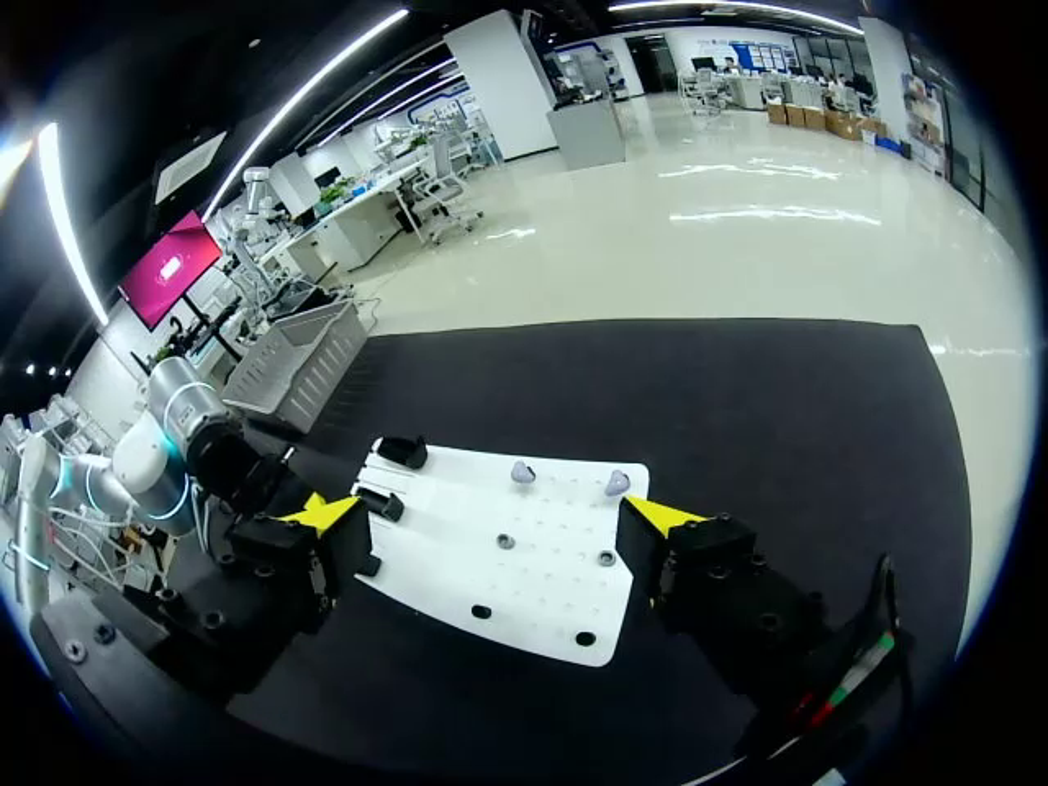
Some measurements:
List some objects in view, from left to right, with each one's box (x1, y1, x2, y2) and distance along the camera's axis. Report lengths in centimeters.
- gray plastic crate: [223, 301, 367, 434], 65.2 cm
- white desk: [257, 160, 424, 280], 327.5 cm
- black plastic clip: [355, 486, 404, 522], 28.6 cm
- white perforated board: [357, 445, 650, 666], 24.9 cm
- black plastic clip: [377, 436, 427, 470], 32.4 cm
- white office chair: [413, 136, 483, 246], 295.8 cm
- gray plastic knob: [511, 460, 535, 485], 27.2 cm
- gray plastic knob: [604, 470, 630, 496], 23.0 cm

